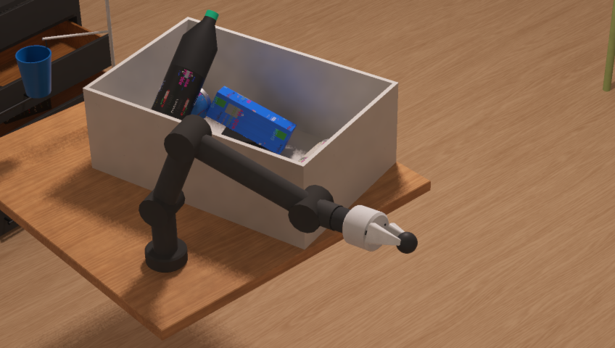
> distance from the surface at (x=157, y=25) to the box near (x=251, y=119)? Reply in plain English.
The estimated distance from the box near (x=251, y=119) to the surface at (x=157, y=25) is 2.30 meters.
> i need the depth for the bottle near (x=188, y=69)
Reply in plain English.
The bottle near (x=188, y=69) lies at roughly 3.27 meters from the camera.
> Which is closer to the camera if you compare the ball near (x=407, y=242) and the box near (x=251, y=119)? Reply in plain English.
Checking the ball near (x=407, y=242) against the box near (x=251, y=119), the one with less depth is the ball.
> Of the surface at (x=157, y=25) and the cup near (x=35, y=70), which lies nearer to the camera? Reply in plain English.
For the surface at (x=157, y=25) versus the cup near (x=35, y=70), closer to the camera is the cup near (x=35, y=70).
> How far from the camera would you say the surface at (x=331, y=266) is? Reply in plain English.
The surface at (x=331, y=266) is at a depth of 4.33 meters.
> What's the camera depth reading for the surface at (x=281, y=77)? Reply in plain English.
The range from the camera to the surface at (x=281, y=77) is 3.46 meters.
